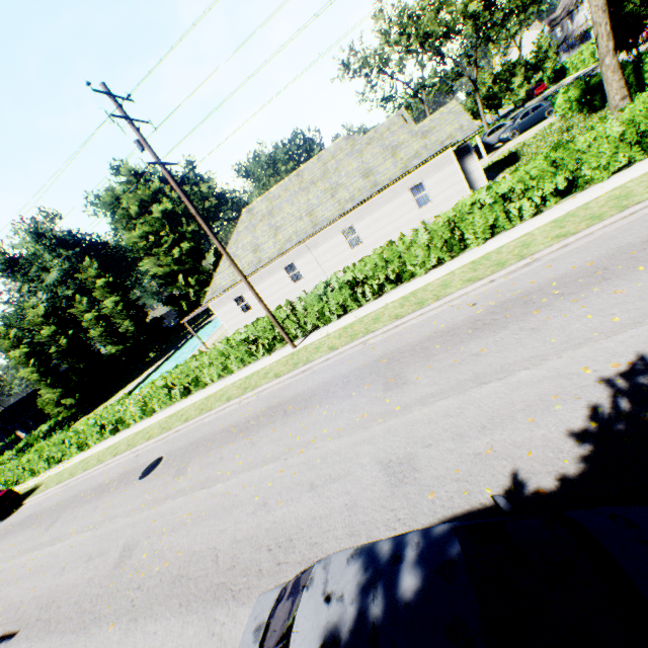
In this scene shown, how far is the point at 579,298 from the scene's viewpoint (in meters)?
7.00

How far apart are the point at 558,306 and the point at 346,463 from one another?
5770 millimetres

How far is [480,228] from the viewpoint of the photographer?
39.7 ft

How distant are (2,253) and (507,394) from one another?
71432 mm

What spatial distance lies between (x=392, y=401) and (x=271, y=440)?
12.5 feet

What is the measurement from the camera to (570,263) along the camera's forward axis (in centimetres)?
827

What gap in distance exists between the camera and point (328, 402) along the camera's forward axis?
9.29 meters

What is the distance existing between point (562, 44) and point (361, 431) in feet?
321

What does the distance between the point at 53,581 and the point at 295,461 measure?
8711mm

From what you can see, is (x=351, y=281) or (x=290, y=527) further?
(x=351, y=281)

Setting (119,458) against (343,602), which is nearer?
(343,602)

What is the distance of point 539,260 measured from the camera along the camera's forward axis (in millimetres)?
9289

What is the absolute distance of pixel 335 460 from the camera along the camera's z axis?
7078 mm

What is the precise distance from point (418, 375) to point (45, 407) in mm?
43787

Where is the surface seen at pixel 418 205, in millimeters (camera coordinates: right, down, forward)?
(6159, -7740, 21078)

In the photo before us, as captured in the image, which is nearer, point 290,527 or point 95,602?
point 290,527

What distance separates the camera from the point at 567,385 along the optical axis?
540 centimetres

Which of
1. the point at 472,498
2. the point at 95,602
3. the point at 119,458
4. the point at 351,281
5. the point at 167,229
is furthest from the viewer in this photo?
the point at 167,229

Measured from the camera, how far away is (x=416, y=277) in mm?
13453

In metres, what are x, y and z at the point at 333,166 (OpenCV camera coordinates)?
(0.70, -11.42, 23.50)

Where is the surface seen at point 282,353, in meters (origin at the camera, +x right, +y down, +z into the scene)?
(-1.91, 1.39, 15.07)

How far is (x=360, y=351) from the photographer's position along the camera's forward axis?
1088 centimetres

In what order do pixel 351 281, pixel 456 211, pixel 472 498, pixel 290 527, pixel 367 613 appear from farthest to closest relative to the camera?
pixel 351 281 > pixel 456 211 > pixel 290 527 > pixel 472 498 > pixel 367 613
